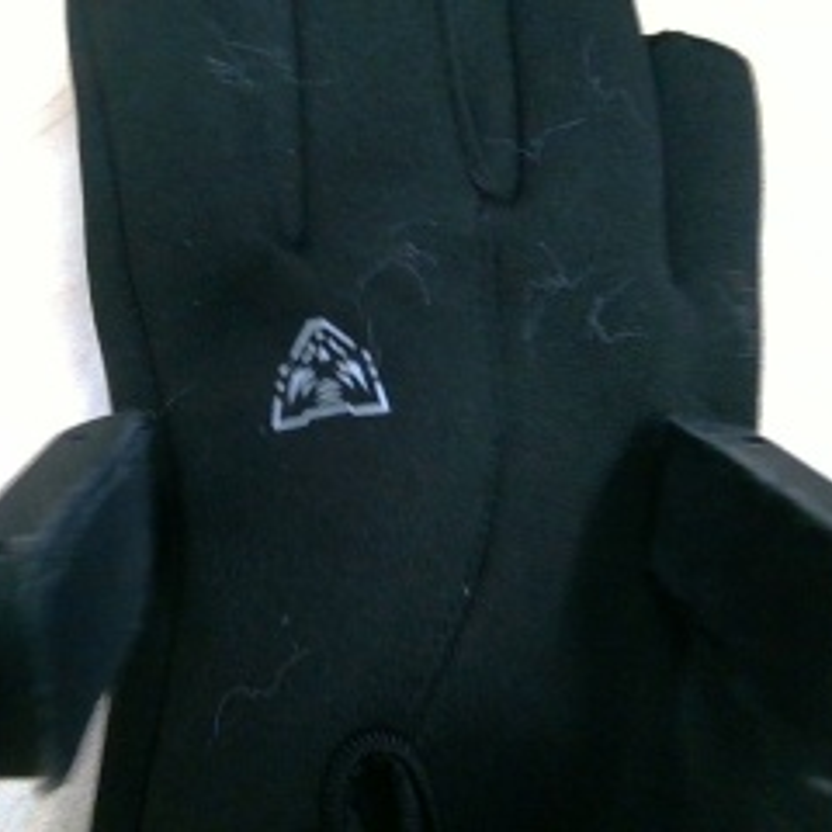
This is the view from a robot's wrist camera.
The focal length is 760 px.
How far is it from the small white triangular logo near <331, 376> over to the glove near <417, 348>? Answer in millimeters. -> Roughly 11 millimeters.
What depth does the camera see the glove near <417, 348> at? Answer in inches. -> 3.7 inches.
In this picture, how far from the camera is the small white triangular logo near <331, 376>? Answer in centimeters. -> I'd estimate 9.2 centimeters.
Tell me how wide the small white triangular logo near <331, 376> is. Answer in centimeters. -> Approximately 1.2 centimeters.
